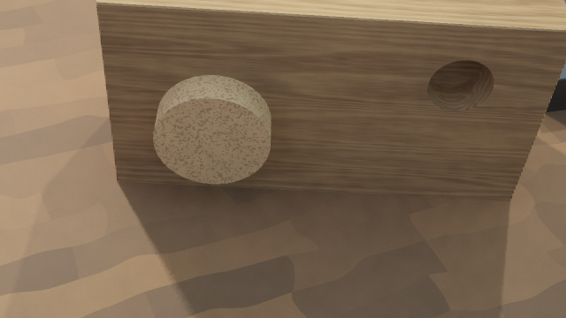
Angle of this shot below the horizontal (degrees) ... 44°
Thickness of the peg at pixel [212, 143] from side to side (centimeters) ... 4 centimeters
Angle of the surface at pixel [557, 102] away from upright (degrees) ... 0°
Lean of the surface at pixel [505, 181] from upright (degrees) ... 0°
